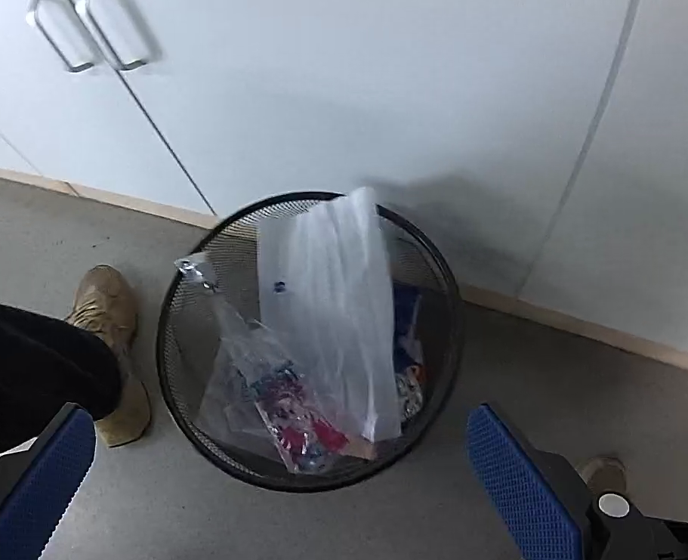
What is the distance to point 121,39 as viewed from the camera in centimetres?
32.5

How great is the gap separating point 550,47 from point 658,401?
0.554 m

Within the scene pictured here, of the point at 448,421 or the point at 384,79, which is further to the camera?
the point at 448,421

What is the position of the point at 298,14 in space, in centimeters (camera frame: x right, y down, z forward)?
(-2.4, -17.2, 26.7)

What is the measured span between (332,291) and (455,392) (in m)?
0.283

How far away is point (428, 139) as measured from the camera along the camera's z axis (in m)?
0.351

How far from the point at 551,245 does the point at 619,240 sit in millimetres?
73

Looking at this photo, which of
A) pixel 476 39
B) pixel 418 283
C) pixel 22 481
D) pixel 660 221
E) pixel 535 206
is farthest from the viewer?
pixel 418 283

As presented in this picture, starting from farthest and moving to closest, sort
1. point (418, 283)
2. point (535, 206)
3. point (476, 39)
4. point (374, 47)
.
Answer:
point (418, 283) → point (535, 206) → point (374, 47) → point (476, 39)

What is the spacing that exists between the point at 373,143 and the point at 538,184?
0.464ft

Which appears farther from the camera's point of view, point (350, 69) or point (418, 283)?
point (418, 283)

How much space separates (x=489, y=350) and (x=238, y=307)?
0.350 metres

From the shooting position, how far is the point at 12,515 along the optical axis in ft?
0.179

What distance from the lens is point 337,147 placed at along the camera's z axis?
1.318 ft

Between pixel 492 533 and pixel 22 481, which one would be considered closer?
pixel 22 481

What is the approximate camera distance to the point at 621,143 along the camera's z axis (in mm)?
271

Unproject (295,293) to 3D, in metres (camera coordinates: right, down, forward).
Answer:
(-0.045, 0.013, 0.434)

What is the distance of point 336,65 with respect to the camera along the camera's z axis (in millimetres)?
305

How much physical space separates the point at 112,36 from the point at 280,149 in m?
0.193

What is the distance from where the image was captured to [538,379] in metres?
0.589

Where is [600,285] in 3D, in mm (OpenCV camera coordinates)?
(279, 6, 449)

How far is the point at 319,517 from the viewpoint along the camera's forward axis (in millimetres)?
566

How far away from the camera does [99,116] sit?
468 mm
